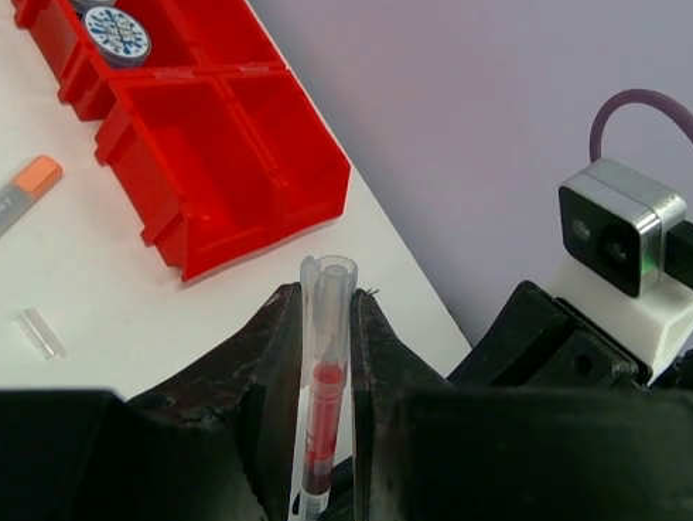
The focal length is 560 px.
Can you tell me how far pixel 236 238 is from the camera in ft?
1.731

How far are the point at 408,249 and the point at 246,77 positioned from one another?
32.9cm

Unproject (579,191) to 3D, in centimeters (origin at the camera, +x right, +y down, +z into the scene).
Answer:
(8.9, -2.6, 21.0)

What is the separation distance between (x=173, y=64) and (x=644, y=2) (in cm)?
49.8

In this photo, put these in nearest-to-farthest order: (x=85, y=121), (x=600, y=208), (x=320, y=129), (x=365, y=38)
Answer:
1. (x=600, y=208)
2. (x=85, y=121)
3. (x=320, y=129)
4. (x=365, y=38)

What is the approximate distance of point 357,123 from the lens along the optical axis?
2.662 feet

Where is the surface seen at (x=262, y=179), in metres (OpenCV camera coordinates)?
(-0.084, -0.081, 0.552)

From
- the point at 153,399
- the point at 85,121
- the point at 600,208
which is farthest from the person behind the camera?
the point at 85,121

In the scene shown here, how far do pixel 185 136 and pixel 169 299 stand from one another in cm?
19.0

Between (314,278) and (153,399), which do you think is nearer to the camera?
(153,399)

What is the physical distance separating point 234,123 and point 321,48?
0.316 metres

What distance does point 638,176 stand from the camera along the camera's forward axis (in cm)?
20.8

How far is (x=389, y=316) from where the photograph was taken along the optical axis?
2.272ft

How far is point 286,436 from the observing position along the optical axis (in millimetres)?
110

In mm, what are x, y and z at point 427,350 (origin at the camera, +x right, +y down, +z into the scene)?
(103, 114, 711)

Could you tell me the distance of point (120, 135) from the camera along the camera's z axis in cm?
48.1

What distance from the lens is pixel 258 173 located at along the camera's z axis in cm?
55.3

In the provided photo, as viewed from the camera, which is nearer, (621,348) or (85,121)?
(621,348)

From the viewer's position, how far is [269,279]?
59.0cm

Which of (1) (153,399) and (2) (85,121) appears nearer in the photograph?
(1) (153,399)

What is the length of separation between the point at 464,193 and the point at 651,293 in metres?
0.558

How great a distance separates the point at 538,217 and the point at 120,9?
0.545 m

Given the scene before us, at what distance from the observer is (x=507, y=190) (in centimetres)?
72.2
